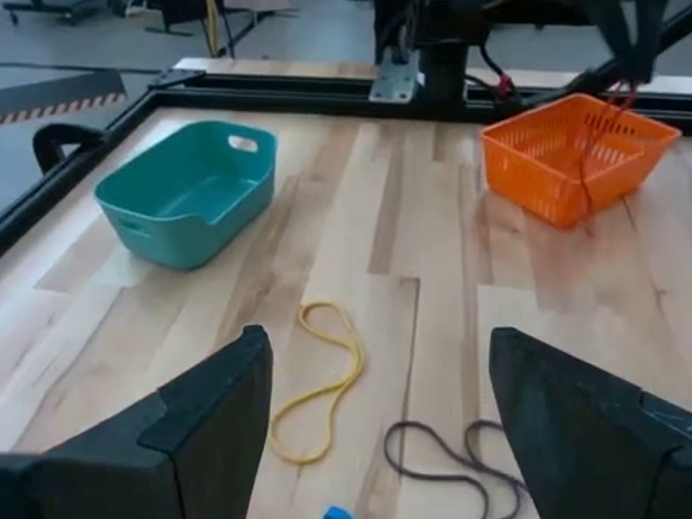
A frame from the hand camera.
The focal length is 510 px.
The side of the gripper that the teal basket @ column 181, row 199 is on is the left.
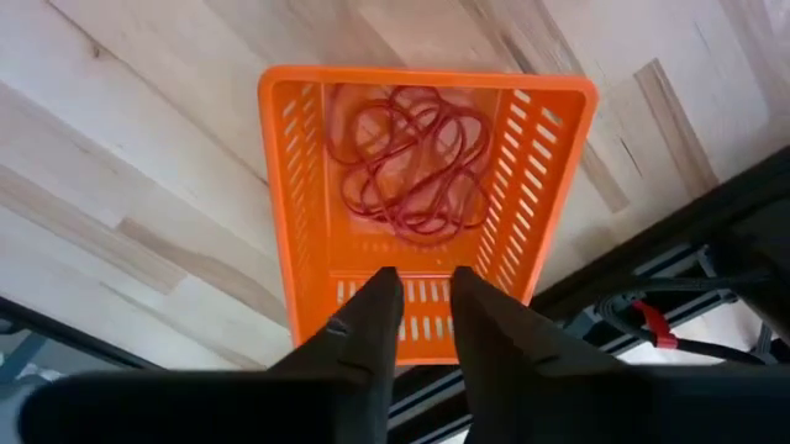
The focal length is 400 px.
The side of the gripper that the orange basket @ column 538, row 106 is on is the right.
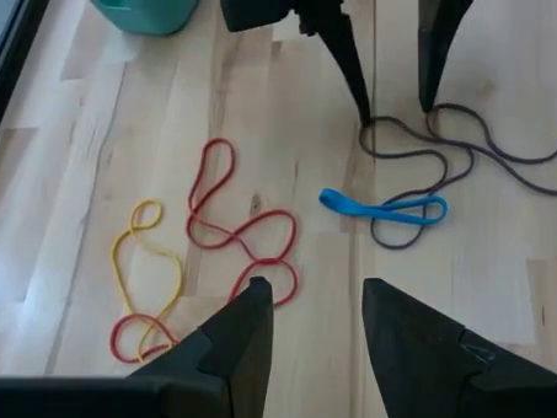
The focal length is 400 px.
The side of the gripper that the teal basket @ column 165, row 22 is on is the left.
